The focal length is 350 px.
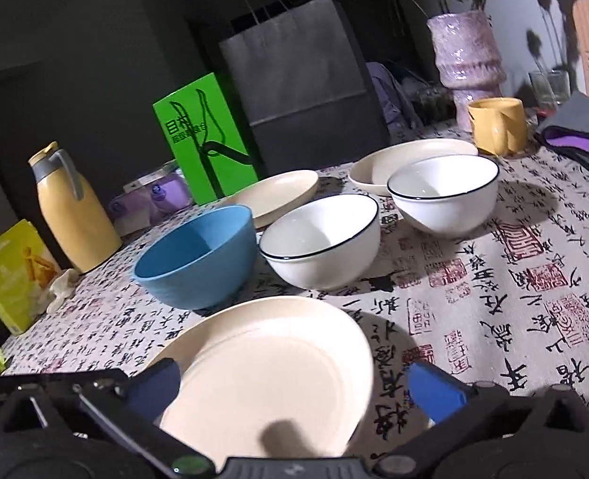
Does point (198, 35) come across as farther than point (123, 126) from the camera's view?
Yes

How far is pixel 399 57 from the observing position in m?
2.765

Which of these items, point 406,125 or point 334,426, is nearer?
point 334,426

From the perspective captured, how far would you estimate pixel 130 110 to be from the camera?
2794 mm

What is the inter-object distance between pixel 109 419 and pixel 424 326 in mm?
230

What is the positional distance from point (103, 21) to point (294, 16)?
117.71 inches

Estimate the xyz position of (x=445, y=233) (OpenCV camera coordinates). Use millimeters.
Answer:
(144, -9, 314)

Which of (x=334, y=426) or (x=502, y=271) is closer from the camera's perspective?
(x=334, y=426)

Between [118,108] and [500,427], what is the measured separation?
3.419 meters

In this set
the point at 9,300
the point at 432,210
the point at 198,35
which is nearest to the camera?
the point at 432,210

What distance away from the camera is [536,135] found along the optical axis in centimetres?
45.6

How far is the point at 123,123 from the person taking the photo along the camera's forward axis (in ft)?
9.330

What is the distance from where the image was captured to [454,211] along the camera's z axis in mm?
290

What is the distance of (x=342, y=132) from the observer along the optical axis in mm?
661

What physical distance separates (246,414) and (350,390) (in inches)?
3.11

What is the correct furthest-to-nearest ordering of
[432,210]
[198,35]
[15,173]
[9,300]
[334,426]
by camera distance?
1. [198,35]
2. [15,173]
3. [9,300]
4. [432,210]
5. [334,426]

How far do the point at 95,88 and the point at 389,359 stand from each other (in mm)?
3464

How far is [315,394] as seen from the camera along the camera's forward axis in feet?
0.741

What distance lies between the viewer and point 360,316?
28.2cm

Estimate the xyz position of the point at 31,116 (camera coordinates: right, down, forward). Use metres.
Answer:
(-2.683, -1.360, 2.718)

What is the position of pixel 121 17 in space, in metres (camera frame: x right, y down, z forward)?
(-1.518, -2.031, 2.404)

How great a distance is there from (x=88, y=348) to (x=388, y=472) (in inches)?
18.80

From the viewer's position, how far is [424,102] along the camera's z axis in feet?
6.249
